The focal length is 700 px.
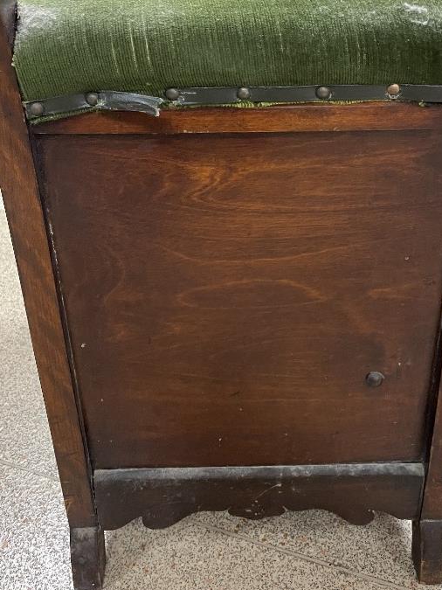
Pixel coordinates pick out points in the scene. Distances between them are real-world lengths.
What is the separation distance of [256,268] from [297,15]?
0.80 feet

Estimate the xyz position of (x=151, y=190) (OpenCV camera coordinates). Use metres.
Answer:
(-0.07, -0.10, 0.65)

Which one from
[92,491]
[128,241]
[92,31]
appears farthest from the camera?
[92,491]

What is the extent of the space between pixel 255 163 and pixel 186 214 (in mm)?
84

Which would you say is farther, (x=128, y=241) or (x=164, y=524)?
(x=164, y=524)

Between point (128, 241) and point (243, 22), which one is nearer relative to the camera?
point (243, 22)

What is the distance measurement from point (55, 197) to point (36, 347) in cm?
17

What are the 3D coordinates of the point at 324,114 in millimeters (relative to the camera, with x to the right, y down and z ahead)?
(90, -157, 596)

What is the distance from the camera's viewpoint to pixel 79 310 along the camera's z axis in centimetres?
72

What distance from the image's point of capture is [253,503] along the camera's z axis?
2.83ft

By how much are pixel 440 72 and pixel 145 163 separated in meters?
0.27

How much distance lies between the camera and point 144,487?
2.78ft

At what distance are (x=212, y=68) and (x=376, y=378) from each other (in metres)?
0.38

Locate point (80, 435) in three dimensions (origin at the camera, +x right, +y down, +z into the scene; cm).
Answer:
(-16, 16, 79)

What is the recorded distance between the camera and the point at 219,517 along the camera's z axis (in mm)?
980

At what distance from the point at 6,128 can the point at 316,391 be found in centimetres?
43

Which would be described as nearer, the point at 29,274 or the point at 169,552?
the point at 29,274

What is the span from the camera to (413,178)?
0.64 meters

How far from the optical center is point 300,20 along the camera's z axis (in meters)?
0.57

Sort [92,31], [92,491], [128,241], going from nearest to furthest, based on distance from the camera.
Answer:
[92,31], [128,241], [92,491]

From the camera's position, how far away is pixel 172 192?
0.65 meters

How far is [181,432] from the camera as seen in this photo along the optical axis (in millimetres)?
818

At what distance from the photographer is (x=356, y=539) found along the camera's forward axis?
941 mm
